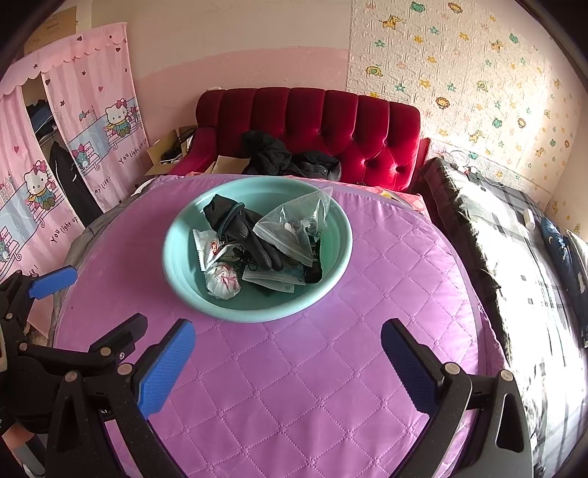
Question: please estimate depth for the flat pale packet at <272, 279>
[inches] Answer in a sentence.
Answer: The flat pale packet at <272, 279> has a depth from the camera of 12.8 inches.

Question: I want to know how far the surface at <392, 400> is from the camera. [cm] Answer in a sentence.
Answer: Looking through the camera, the surface at <392, 400> is about 23.1 centimeters away.

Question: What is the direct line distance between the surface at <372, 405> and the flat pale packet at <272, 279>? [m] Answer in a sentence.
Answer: The actual distance between the surface at <372, 405> and the flat pale packet at <272, 279> is close to 0.228 meters.

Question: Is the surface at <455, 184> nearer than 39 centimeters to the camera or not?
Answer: No.

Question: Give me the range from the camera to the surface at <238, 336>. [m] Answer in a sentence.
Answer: Looking through the camera, the surface at <238, 336> is about 0.307 meters away.

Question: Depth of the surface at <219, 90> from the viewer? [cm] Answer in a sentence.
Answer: The distance between the lens and the surface at <219, 90> is 100.1 centimeters.

